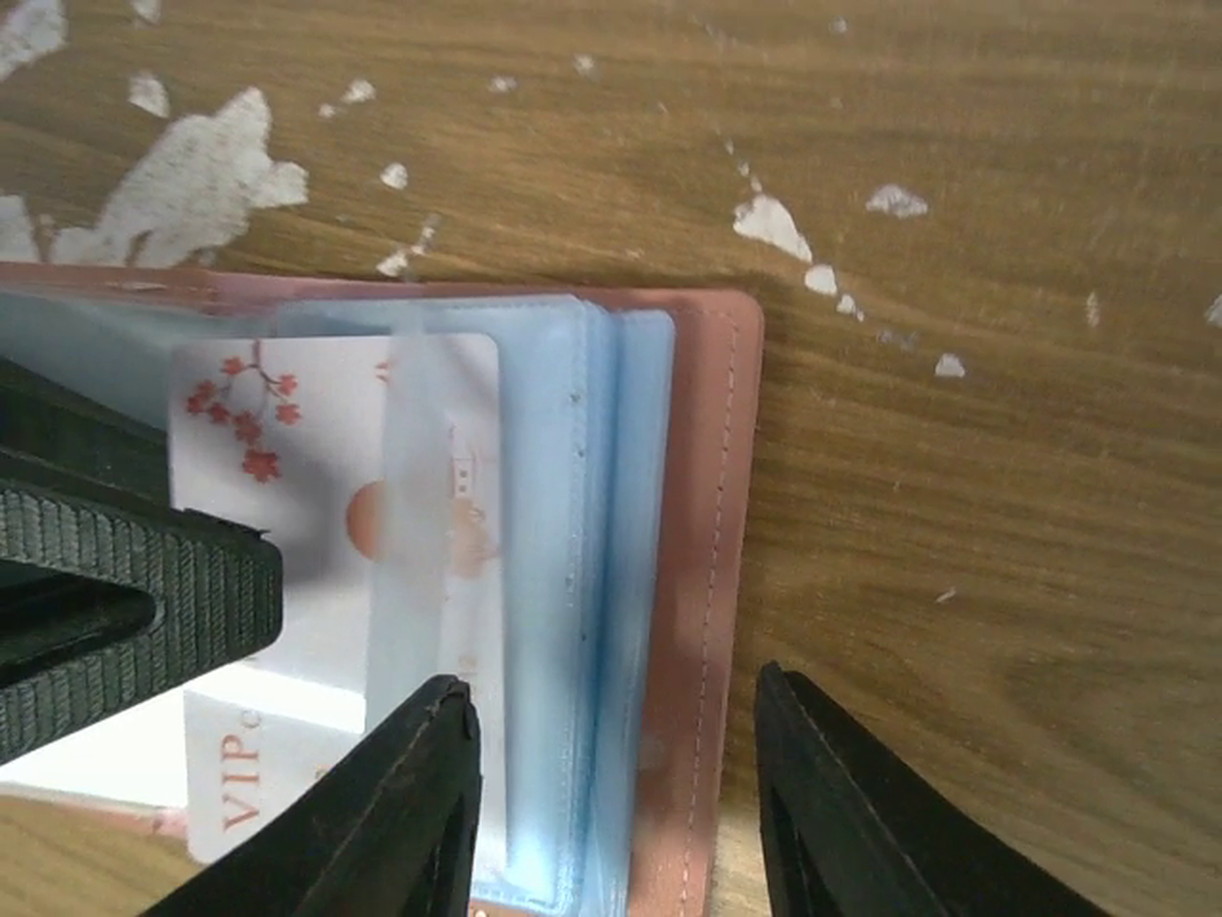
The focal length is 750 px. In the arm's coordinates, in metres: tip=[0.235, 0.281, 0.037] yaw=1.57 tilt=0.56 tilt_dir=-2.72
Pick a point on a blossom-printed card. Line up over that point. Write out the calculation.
Blossom-printed card: at (287, 478)
Going straight down, the gripper lands at: (649, 680)
Offset right in the image: about -0.055 m
Offset up in the image: about 0.031 m
Image right, in the arm's axes = (cos(yaw), sin(yaw)) = (cos(1.57), sin(1.57)) = (0.001, 1.000)
Image up, in the arm's axes = (-sin(yaw), cos(yaw)) = (-1.000, 0.001)
Move = offset right * image right + offset up * image up = -0.055 * (0.001, 1.000) + 0.031 * (-1.000, 0.001) = (-0.031, -0.055) m
New position = tip + move = (0.235, 0.281) + (-0.031, -0.055) = (0.204, 0.226) m
Distance to move = sqrt((-0.031)^2 + (-0.055)^2) = 0.063 m
Lined up to begin with (within 0.02 m)? 0.063 >= 0.02, so no
